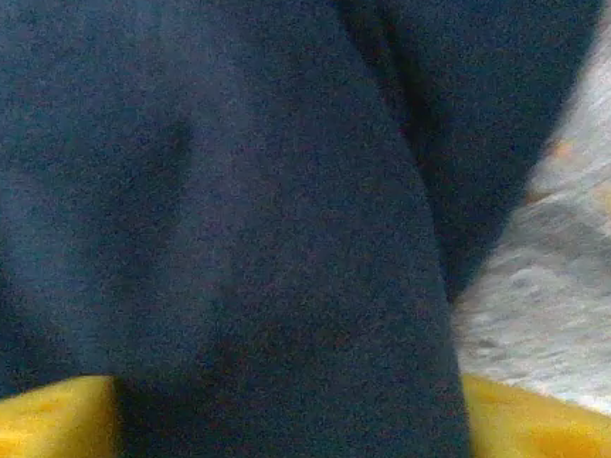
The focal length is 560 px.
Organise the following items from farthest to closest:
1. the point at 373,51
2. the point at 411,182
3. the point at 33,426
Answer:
the point at 373,51, the point at 411,182, the point at 33,426

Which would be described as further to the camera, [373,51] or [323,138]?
[373,51]

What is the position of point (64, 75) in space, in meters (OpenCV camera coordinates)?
(-0.053, -0.033, 0.115)

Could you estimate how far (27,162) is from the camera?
0.107 m

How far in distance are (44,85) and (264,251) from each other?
6.9 cm

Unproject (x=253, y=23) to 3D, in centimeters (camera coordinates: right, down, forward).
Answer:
(-1.0, -3.8, 9.9)

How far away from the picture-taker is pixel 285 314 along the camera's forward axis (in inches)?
3.26

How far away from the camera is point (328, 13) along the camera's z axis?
106 mm

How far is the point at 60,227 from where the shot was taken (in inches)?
3.95

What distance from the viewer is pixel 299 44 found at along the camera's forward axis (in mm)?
98

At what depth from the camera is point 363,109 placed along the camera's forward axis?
0.316 ft

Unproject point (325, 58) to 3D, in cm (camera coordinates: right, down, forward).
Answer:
(0.4, -3.1, 9.9)

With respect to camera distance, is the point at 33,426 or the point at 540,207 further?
the point at 540,207

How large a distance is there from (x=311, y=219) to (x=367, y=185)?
0.011 meters

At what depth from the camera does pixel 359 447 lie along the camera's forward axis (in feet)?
0.256

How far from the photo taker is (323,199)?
0.286 ft

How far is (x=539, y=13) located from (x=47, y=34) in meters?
0.105

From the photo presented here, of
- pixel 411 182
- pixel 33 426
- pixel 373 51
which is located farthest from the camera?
pixel 373 51

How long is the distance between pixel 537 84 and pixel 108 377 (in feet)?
0.309

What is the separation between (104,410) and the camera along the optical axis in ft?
0.294

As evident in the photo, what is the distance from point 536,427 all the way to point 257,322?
3.9 cm

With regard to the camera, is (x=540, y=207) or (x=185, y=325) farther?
(x=540, y=207)
